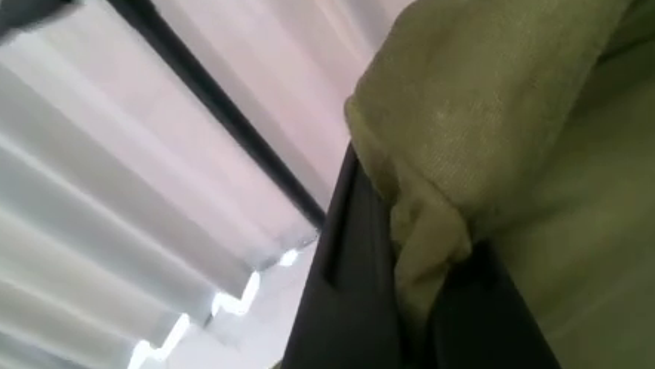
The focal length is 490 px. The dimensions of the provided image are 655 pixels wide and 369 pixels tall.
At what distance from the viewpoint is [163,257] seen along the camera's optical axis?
4.900 feet

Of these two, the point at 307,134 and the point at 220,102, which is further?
the point at 307,134

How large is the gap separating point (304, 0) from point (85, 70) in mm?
527

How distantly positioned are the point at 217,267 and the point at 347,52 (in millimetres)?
818

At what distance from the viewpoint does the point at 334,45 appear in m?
1.199

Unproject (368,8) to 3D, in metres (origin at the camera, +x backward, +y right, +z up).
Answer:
(-1.146, 0.101, 0.431)

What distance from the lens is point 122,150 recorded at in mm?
1282

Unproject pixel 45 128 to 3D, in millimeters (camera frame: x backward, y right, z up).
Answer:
(-1157, -669, 135)

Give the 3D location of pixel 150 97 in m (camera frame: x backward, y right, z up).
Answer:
(-1.175, -0.429, 0.214)

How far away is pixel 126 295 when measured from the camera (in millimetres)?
1529

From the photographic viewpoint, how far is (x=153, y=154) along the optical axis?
130.5cm

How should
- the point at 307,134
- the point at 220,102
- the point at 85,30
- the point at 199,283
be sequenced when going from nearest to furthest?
the point at 220,102 < the point at 85,30 < the point at 307,134 < the point at 199,283

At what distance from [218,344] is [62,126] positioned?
0.839 meters

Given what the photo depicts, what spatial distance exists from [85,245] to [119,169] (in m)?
0.244

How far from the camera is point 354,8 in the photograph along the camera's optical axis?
3.742 ft

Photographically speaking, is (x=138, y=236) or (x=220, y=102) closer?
(x=220, y=102)

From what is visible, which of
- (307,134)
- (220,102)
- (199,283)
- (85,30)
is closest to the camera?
(220,102)

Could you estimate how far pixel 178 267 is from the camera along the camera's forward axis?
1536 millimetres

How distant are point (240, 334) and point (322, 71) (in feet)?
2.905

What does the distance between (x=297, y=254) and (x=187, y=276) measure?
362mm

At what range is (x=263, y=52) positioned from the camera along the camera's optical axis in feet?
3.898

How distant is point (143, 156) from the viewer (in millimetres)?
1306

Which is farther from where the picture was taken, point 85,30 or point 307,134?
point 307,134
